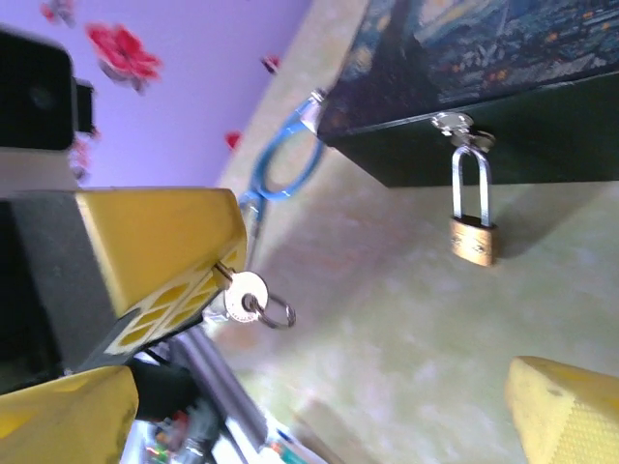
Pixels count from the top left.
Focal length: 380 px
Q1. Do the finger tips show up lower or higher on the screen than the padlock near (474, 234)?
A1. lower

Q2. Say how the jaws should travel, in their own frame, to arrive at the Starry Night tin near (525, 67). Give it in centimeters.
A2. right: 9.5 centimetres, up: 6.9 centimetres, forward: 11.5 centimetres

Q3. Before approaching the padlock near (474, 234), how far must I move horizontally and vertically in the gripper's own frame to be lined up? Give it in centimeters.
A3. right: 9.5 centimetres, down: 2.3 centimetres

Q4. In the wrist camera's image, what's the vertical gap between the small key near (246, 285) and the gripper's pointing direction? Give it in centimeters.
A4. up: 1.0 centimetres

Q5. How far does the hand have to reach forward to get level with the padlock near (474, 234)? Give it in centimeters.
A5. 13.5 centimetres

